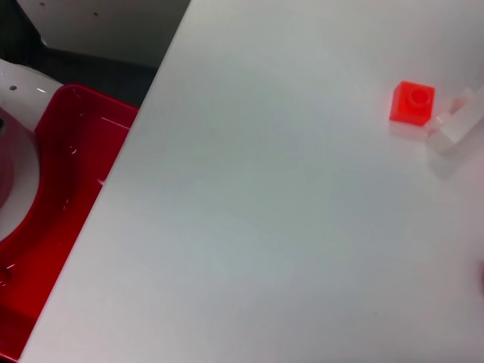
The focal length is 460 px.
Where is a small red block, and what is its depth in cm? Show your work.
Location: (412, 103)
Edge pixels: (393, 99), (432, 107)
Size in pixels = √((432 - 393)² + (107 - 99)²) = 40 px
True size ≈ 1.7 cm
Distance from the camera = focal length · true size / size in pixels = 460 · 1.7 / 40 = 19.6 cm
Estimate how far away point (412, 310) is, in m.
0.193
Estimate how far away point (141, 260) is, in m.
0.193
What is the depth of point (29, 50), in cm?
92.8
